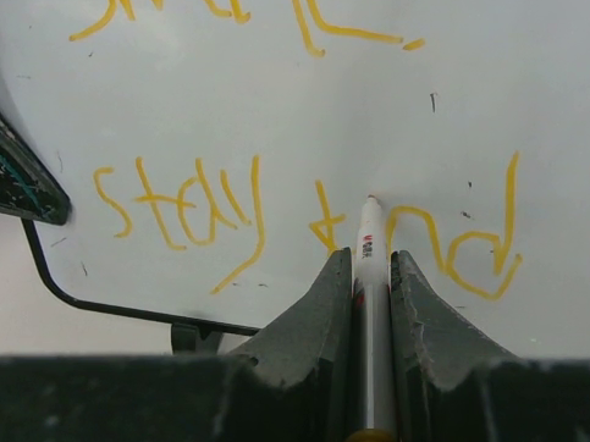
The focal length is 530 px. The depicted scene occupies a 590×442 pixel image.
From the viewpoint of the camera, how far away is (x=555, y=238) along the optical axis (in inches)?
8.38

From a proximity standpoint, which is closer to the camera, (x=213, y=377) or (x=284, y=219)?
(x=213, y=377)

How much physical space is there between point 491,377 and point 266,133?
200mm

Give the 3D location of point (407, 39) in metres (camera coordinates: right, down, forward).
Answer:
(0.042, -0.068, 0.191)

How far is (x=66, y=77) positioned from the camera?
9.63 inches

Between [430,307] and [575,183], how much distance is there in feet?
0.45

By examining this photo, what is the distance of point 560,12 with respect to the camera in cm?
17.0

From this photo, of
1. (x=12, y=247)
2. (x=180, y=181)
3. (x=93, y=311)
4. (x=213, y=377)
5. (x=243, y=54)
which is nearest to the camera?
(x=213, y=377)

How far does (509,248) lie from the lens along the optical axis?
221 mm

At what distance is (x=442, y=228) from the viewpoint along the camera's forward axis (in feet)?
0.74

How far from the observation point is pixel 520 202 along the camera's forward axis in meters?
0.21

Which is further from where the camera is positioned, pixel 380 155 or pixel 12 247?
pixel 12 247

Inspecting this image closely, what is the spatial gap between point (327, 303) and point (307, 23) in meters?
0.13

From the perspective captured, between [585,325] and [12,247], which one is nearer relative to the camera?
[585,325]

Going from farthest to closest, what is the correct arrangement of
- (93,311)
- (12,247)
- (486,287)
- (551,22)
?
(12,247), (93,311), (486,287), (551,22)

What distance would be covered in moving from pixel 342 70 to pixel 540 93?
0.08 metres

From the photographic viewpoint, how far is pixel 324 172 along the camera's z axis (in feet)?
0.75

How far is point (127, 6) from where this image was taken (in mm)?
219

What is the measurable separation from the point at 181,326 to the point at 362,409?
0.21m

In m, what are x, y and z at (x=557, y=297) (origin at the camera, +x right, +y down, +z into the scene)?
(0.120, 0.035, 0.226)

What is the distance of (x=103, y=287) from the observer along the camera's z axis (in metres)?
0.31

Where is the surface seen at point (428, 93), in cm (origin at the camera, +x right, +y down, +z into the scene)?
(5.2, -5.0, 19.9)

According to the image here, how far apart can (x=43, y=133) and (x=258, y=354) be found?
8.81 inches
